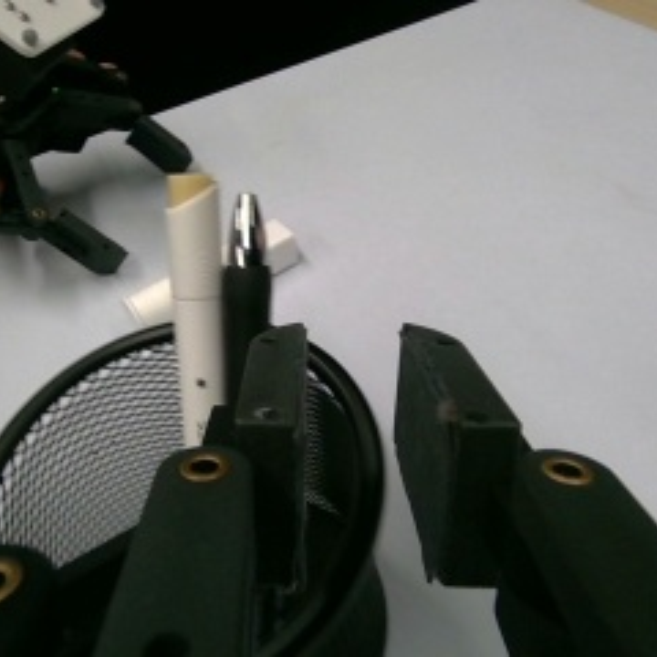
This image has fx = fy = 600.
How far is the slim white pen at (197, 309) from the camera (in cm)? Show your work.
Physical size: about 1.1 cm
Edge pixels: (173, 309), (220, 309)
Size in pixels = 220 - 173 = 47 px
Depth = focal length * physical size / size in pixels = 600 * 1.1 / 47 = 14.0 cm
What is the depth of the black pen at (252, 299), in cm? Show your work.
Physical size: about 1.0 cm
Edge pixels: (223, 299), (269, 299)
Size in pixels = 269 - 223 = 46 px
Depth = focal length * physical size / size in pixels = 600 * 1.0 / 46 = 13.0 cm
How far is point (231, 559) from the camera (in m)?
0.057
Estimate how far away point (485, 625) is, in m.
0.185
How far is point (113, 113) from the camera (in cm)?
35.6
